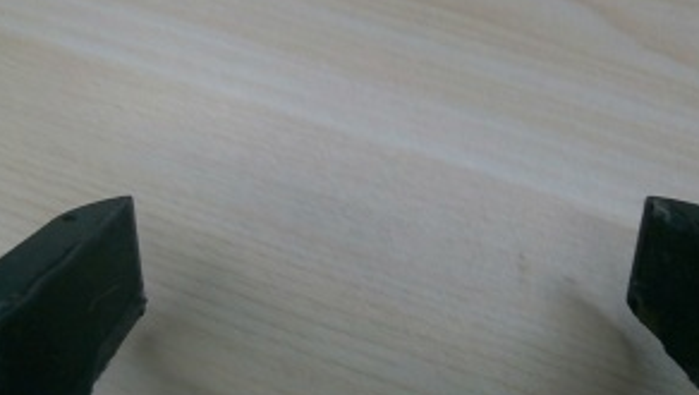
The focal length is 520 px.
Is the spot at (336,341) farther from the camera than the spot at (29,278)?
Yep
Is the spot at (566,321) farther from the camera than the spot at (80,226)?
Yep
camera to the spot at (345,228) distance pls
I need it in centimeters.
11.1
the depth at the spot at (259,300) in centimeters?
10.4
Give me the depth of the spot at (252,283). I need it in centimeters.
10.5
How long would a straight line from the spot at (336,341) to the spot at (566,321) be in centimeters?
4.5
